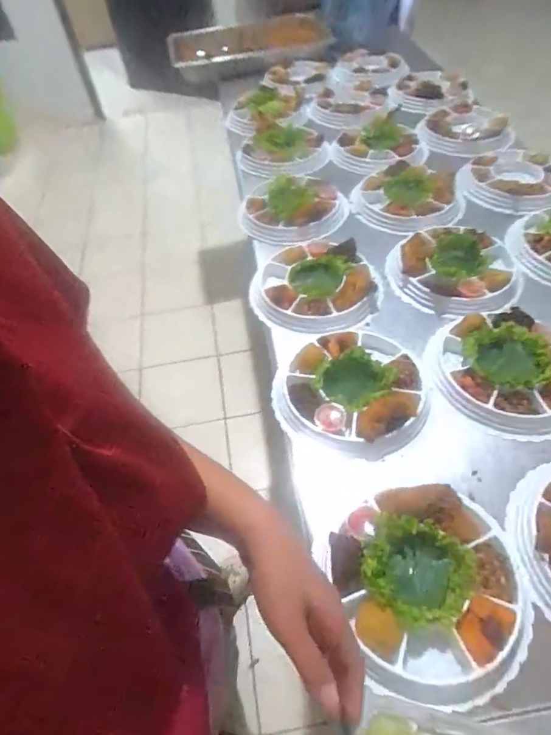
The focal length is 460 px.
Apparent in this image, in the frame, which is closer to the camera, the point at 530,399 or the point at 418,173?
the point at 530,399

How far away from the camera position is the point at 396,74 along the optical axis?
1344 mm

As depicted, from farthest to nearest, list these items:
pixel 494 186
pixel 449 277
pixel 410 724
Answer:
pixel 494 186
pixel 449 277
pixel 410 724

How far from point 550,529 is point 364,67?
1463 mm

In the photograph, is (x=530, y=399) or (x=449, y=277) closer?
(x=530, y=399)

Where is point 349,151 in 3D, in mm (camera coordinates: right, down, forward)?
(173, -505, 1089)

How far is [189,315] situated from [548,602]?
1.751 m

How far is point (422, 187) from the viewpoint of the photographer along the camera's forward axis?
38.16 inches

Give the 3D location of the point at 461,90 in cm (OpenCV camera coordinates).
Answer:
(48.2, -71.7, 120.4)

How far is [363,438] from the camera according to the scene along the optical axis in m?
0.599

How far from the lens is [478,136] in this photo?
1074 millimetres

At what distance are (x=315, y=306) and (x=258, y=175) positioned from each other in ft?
1.672

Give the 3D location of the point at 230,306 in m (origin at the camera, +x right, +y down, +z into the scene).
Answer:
(-0.193, -0.257, 1.976)

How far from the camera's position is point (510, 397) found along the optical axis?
623mm

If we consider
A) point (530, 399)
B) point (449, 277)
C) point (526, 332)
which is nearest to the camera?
point (530, 399)

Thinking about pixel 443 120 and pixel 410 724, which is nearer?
pixel 410 724

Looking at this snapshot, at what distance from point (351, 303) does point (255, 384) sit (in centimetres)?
106.6

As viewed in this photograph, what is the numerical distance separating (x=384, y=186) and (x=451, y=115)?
427mm

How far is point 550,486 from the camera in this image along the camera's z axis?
1.799 feet

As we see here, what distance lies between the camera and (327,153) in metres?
1.069

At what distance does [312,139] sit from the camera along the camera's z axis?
1.097m

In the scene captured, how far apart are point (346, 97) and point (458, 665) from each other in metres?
1.338

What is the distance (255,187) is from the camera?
1.101 metres
